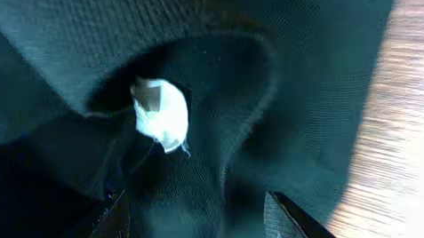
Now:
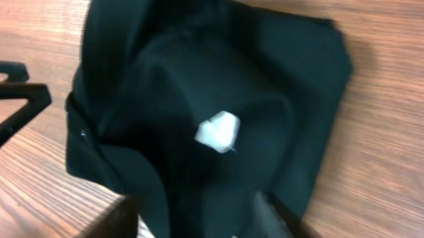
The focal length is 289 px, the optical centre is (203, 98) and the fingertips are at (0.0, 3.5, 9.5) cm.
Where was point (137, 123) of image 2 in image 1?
[24, 117]
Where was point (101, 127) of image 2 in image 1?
out of view
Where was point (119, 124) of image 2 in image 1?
out of view
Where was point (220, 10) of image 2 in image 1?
out of view
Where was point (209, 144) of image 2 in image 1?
[153, 136]
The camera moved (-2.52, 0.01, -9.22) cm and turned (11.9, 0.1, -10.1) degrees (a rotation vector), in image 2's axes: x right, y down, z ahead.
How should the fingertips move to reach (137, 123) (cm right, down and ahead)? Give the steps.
In image 1: (24, 117)
Lens distortion: small
Corrected for the turn = (24, 117) rotated by (-11.9, -0.1, 10.1) degrees = (13, 146)
Disparity in x = 13 − 137 = -124 px
Pixels from centre = 13 − 203 = -190 px
Depth = (focal length × move right − pixels from centre × move ahead) ÷ disparity = (289 × (-2.52) − (-190) × (-9.22)) ÷ (-124) = (-728.28 − 1751.8) ÷ (-124) = -2480.08 ÷ (-124) = 20.0 cm
Right of the camera = (x − centre x) × depth ÷ focal length = (137 − 203) × 20.0 ÷ 289 = -4.6 cm
Down from the camera = (y − centre y) × depth ÷ focal length = (123 − 98) × 20.0 ÷ 289 = 1.7 cm
From the fingertips = (right, down, depth) − fingertips = (-4.6, 1.7, 20.0) − (0.0, 3.5, 9.5) = (-4.6, -1.8, 10.5) cm
Would the fingertips close on that exact spot? no
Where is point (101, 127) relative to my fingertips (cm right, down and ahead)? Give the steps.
In image 1: out of view, so can't triangulate
Depth by eye ≈ 21.1 cm
Right of the camera = (x − centre x) × depth ÷ focal length = (101 − 203) × 21.1 ÷ 289 = -7.4 cm
Down from the camera = (y − centre y) × depth ÷ focal length = (127 − 98) × 21.1 ÷ 289 = 2.1 cm
From the fingertips = (right, down, depth) − fingertips = (-7.4, 2.1, 21.1) − (0.0, 3.5, 9.5) = (-7.4, -1.4, 11.6) cm
Would the fingertips close on that exact spot? no
